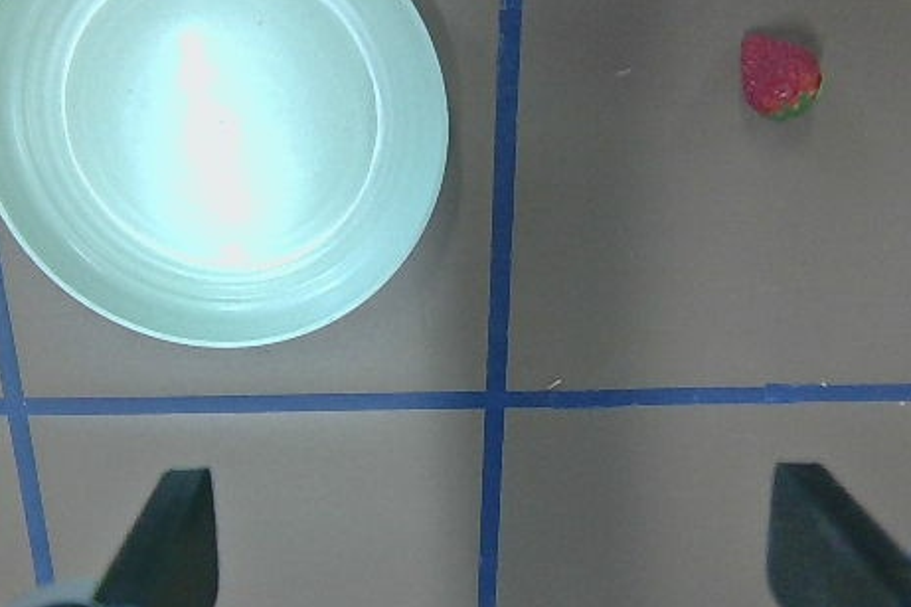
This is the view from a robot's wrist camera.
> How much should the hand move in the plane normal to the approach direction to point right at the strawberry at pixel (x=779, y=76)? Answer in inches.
right 5.1, up 2.6
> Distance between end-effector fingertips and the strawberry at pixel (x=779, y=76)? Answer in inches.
11.3
